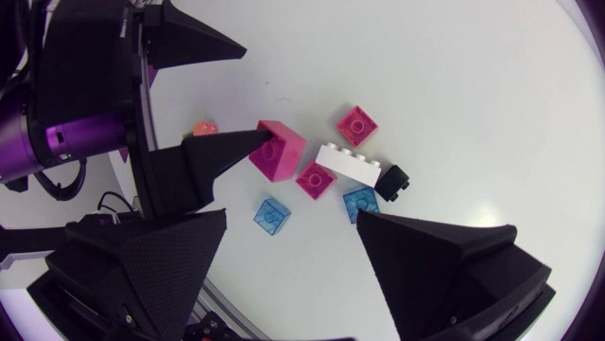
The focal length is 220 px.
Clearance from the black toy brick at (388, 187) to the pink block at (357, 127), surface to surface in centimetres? 3.7 cm
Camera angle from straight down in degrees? 21 degrees
